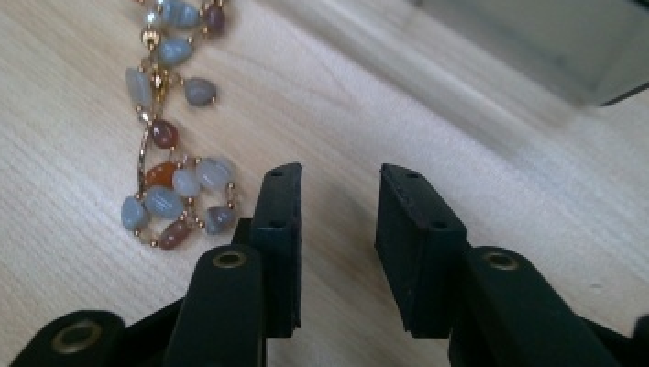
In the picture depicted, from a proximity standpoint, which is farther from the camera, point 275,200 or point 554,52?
point 554,52

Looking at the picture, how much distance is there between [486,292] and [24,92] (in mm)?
144

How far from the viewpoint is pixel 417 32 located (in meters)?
0.13

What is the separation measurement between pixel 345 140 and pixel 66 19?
0.10 m

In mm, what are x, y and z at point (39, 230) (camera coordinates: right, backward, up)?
(-87, -117, -14)

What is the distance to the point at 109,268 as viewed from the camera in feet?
0.38

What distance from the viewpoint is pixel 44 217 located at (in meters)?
0.12

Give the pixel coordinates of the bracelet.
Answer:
[171,147]

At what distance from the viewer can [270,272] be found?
0.248 feet

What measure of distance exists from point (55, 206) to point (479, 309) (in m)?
0.12

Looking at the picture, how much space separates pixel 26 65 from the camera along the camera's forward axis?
125 millimetres

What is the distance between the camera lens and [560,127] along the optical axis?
122 mm

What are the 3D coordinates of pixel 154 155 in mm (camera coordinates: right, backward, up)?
(-52, -120, 9)

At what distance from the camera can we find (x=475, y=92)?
0.407ft

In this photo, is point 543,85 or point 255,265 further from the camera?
point 543,85

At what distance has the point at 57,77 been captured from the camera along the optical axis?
0.12m

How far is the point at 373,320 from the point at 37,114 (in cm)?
12.2
